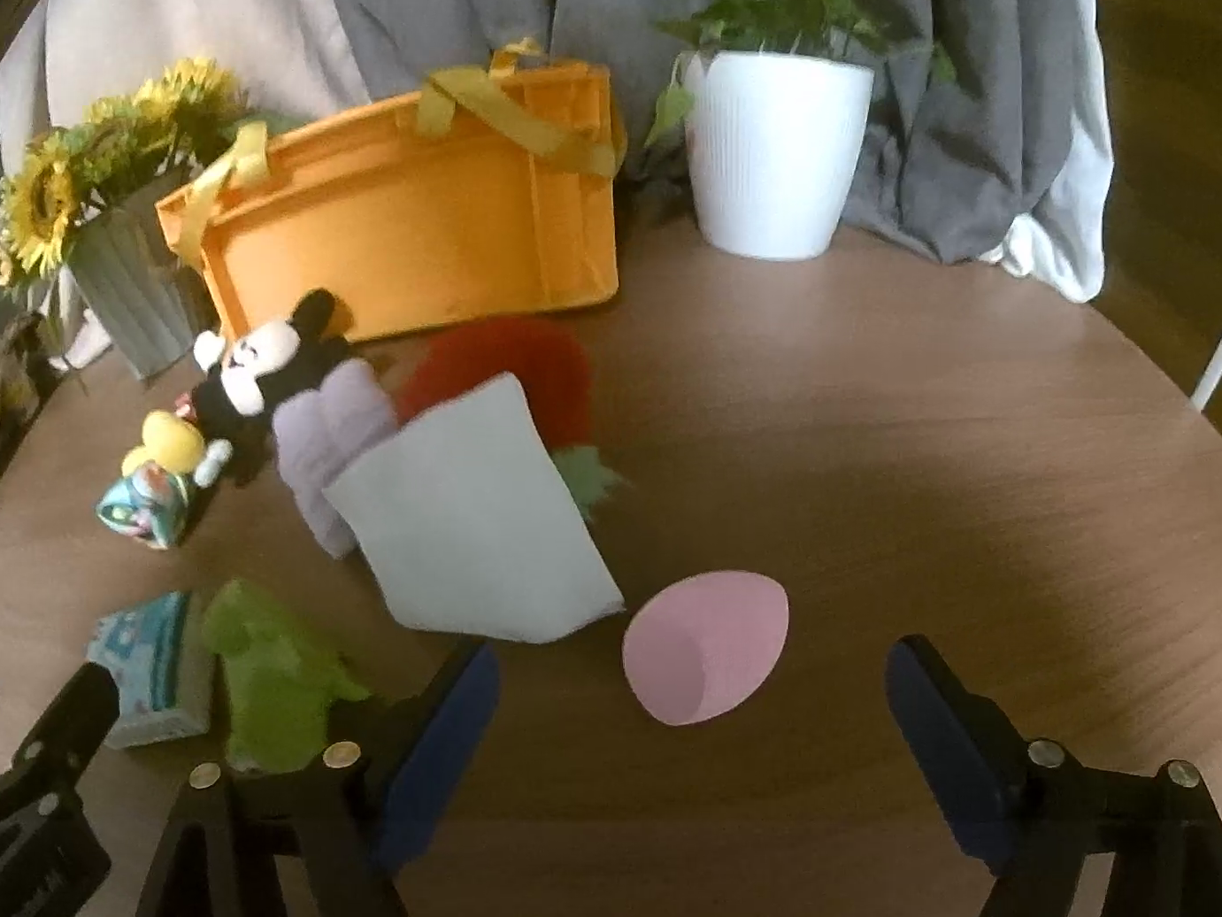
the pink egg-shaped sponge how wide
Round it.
It measures about 2 inches.

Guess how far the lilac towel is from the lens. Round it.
The camera is 7 inches from the lilac towel.

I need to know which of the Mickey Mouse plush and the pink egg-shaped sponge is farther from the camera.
The Mickey Mouse plush.

